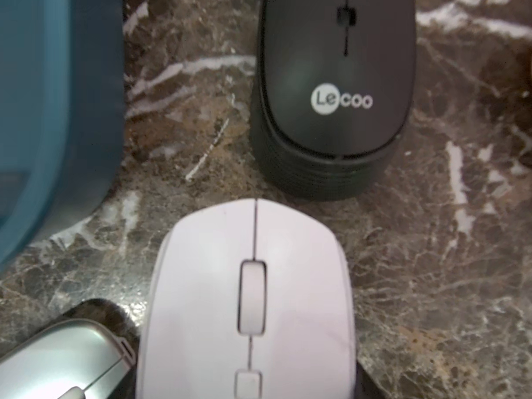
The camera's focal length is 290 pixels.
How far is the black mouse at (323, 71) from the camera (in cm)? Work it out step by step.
True span ≈ 5.5 cm
Endpoints: (256, 65), (413, 79)
Apparent span = √((413 - 256)² + (79 - 65)²) = 158 px
Depth = focal length · true span / apparent span = 290 · 5.5 / 158 = 10.1 cm
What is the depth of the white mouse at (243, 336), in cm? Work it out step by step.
True span ≈ 5.4 cm
Endpoints: (142, 336), (354, 336)
Apparent span = 354 - 142 = 212 px
Depth = focal length · true span / apparent span = 290 · 5.4 / 212 = 7.4 cm
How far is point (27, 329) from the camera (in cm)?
13.9
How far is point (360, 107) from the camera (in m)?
0.099
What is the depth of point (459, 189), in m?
0.132
